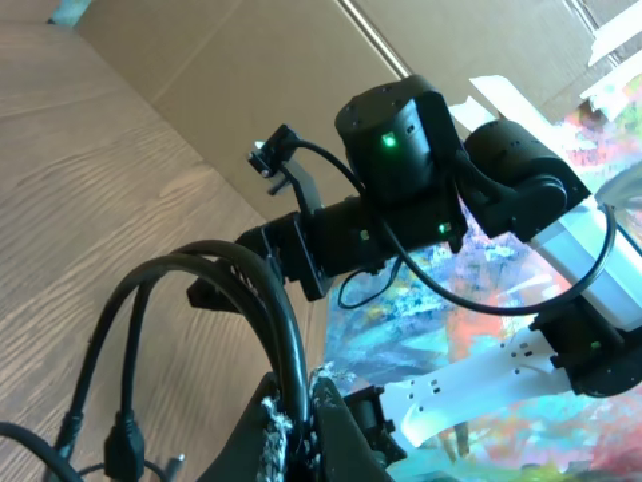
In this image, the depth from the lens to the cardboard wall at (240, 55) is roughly 87.4 centimeters.
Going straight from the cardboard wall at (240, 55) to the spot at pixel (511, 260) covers 77.1 centimeters.
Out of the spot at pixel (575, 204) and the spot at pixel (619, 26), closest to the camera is the spot at pixel (575, 204).
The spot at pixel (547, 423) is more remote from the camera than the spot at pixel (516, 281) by 18.3 centimeters.
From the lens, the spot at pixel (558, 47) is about 84.1 centimeters away.
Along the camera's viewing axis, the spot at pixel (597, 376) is 42.4 centimeters out.
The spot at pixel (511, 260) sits 105.4 centimeters from the camera.
